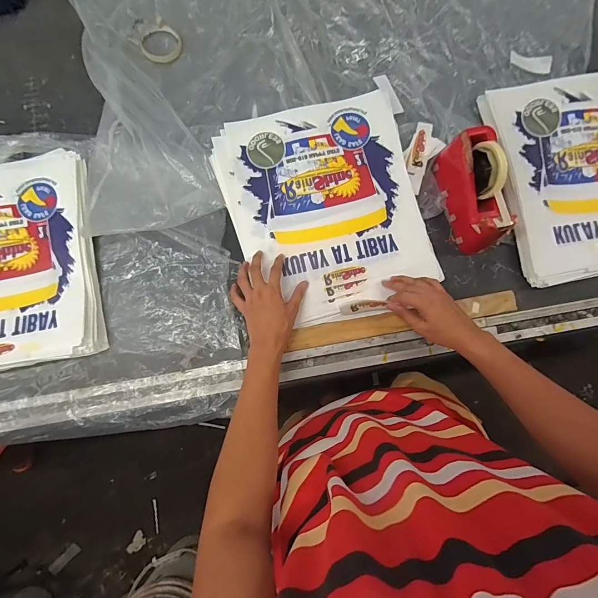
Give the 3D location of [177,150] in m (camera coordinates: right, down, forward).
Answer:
(-0.231, -0.282, 0.649)

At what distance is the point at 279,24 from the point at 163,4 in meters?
0.26

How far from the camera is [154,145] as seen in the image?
634 millimetres

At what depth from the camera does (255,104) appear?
0.70m

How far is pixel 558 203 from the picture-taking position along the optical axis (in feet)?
2.06

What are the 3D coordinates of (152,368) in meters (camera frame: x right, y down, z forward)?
(-0.265, 0.126, 0.615)

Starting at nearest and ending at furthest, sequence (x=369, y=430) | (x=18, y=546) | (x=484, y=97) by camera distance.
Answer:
(x=369, y=430), (x=484, y=97), (x=18, y=546)

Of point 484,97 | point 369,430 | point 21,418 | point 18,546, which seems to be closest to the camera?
point 369,430

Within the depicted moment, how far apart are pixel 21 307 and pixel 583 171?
3.554 ft

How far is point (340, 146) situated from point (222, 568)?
664 mm

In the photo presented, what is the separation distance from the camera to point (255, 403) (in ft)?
1.53

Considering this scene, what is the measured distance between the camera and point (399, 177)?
0.65m

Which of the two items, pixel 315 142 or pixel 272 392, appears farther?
pixel 315 142

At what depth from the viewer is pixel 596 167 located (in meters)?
0.67

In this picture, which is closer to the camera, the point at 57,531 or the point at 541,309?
the point at 541,309

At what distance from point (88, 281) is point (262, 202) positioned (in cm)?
35.1

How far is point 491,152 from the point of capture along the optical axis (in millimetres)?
568

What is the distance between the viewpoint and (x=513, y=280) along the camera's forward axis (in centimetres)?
64.9

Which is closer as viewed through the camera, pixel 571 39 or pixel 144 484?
pixel 571 39

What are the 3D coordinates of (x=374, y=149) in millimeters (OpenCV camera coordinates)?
(147, -291, 665)

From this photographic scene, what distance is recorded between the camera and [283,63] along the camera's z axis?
70.0 cm

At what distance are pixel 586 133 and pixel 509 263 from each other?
0.30m

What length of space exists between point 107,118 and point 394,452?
2.516 feet
